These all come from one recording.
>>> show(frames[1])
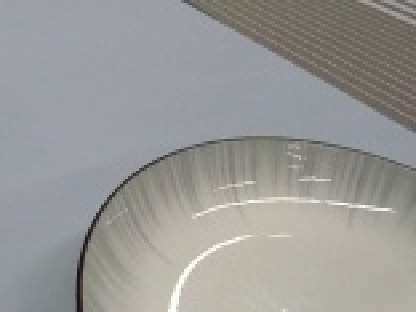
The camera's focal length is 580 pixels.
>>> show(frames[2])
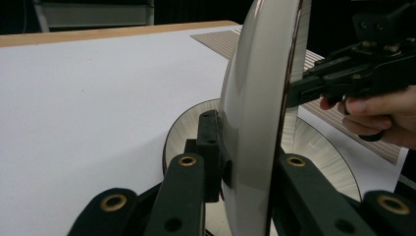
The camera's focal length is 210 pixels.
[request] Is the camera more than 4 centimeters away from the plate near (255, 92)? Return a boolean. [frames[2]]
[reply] true
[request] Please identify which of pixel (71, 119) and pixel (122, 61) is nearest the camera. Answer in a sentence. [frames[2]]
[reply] Checking pixel (71, 119) against pixel (122, 61), the one with less depth is pixel (71, 119).
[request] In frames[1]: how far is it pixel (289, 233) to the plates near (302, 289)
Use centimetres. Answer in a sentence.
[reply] The distance separating pixel (289, 233) and the plates near (302, 289) is roughly 2.7 centimeters.
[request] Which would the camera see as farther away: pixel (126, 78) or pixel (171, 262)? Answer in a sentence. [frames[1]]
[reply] Comparing pixel (126, 78) with pixel (171, 262), the object at greater depth is pixel (126, 78).
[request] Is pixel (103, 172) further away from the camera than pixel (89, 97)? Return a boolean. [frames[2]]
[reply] false
